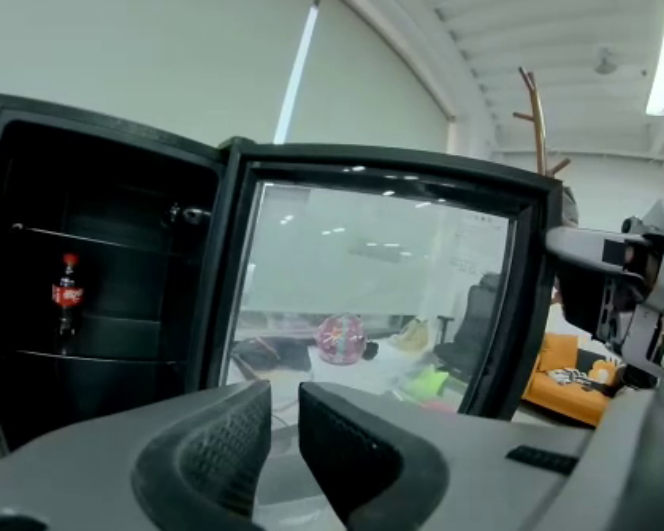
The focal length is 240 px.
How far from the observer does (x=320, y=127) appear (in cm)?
109.7

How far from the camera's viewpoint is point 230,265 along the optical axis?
12.18 inches

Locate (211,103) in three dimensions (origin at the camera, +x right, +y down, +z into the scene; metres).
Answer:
(-0.433, -0.626, 0.728)

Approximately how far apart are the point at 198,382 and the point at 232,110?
3.132 ft

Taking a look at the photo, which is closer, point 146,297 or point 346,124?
point 146,297

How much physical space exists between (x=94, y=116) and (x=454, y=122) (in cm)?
279.9

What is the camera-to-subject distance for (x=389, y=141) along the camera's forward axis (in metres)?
1.486

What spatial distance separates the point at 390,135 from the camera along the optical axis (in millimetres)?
1490

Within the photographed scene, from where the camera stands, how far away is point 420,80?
66.62 inches

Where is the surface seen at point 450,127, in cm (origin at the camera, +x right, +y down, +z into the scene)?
(123.6, -135.4, 216.6)

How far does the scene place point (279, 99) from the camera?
91.8cm

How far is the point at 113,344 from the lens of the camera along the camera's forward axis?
1.411 ft

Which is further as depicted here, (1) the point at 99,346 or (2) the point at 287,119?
(2) the point at 287,119

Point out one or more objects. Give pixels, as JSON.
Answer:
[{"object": "door", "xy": [374, 276]}]

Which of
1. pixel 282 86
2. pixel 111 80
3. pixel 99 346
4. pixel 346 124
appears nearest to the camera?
pixel 99 346

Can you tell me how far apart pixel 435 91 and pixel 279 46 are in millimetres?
1560

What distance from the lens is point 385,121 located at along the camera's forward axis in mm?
1436

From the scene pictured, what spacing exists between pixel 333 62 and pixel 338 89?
0.162m
